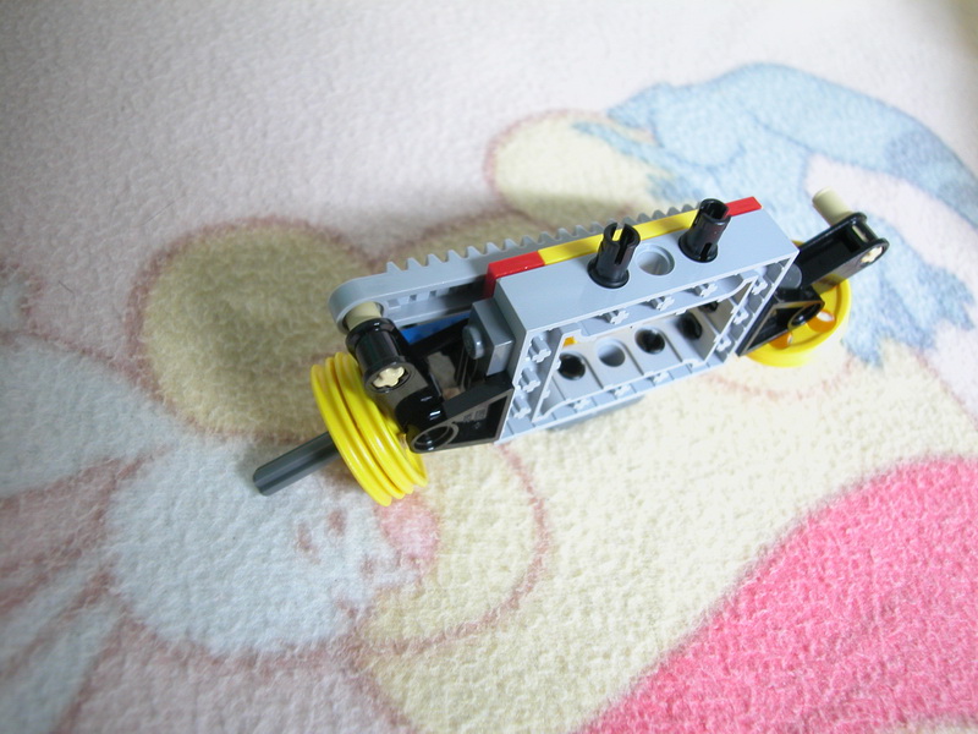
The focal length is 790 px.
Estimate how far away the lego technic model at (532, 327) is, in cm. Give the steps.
Edge pixels: (255, 471), (883, 255)
Actual size ≈ 11.0 cm
Apparent size = √((883 - 255)² + (471 - 255)²) = 664 px
Depth = focal length · actual size / apparent size = 790 · 11.0 / 664 = 13.1 cm
